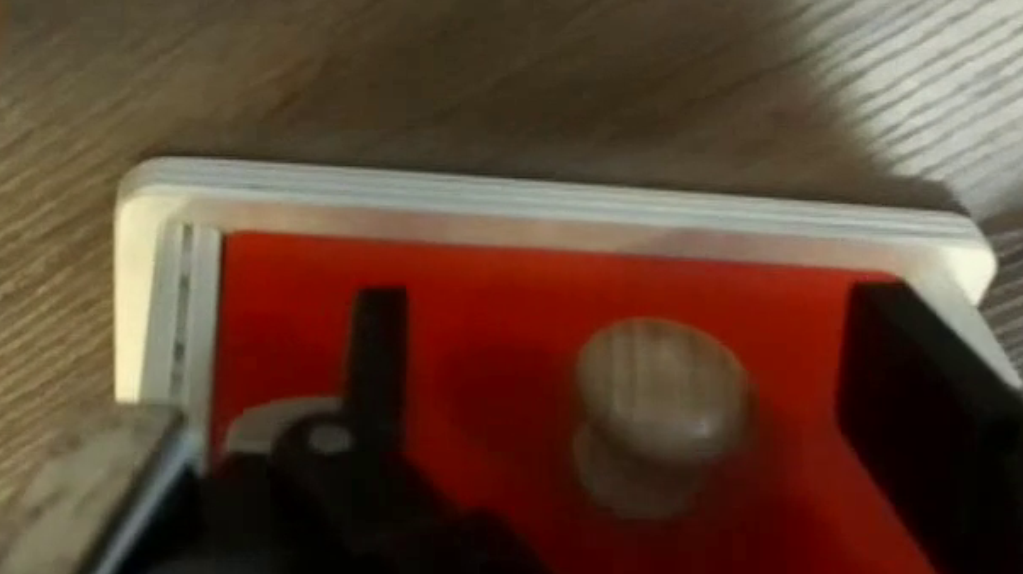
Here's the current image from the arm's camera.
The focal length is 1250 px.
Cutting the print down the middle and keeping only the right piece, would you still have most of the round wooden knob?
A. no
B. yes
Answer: B. yes
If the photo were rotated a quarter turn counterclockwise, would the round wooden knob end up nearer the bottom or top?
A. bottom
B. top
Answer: B. top
